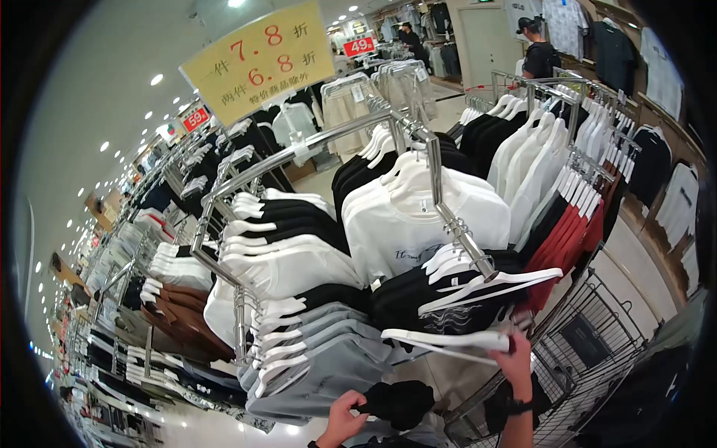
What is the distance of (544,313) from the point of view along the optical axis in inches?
45.70

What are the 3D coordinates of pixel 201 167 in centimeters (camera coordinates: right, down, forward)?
(-152.1, -59.3, 168.7)

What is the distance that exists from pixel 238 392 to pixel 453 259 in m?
0.819

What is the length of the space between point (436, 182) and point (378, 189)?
0.180 meters

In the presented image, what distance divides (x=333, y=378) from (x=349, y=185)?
68.5 centimetres

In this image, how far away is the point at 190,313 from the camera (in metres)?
0.671

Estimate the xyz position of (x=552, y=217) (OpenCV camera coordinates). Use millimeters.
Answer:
(701, -49, 639)

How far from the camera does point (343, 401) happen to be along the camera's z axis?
1.290 feet

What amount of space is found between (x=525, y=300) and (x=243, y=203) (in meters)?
1.137

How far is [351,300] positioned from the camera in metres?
0.797

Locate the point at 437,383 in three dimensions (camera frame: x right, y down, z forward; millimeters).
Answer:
(478, 996, 1209)

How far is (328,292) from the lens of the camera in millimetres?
734

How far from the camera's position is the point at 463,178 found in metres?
0.559

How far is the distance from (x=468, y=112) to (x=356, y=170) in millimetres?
788

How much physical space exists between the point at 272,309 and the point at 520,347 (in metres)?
0.618

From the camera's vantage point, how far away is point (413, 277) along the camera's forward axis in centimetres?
60.0

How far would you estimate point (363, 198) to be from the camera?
24.63 inches

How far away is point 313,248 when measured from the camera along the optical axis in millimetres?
626

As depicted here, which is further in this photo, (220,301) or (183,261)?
(183,261)
